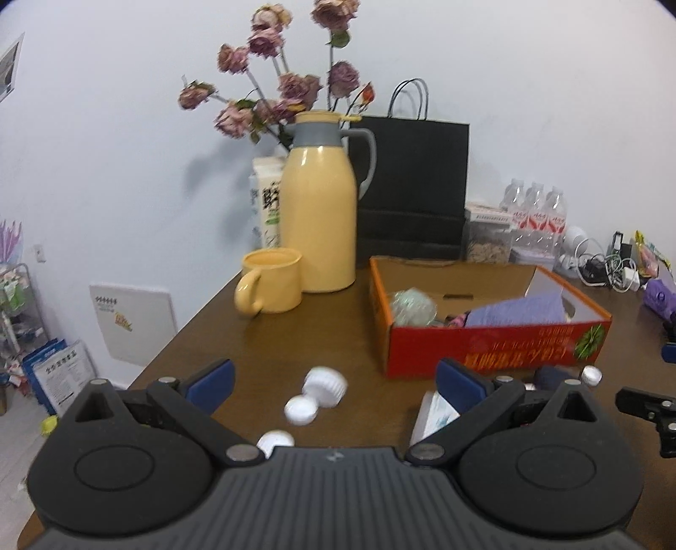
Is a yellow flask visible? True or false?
true
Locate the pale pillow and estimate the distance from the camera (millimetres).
no pale pillow in this image
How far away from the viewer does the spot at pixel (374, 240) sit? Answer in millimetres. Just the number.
666
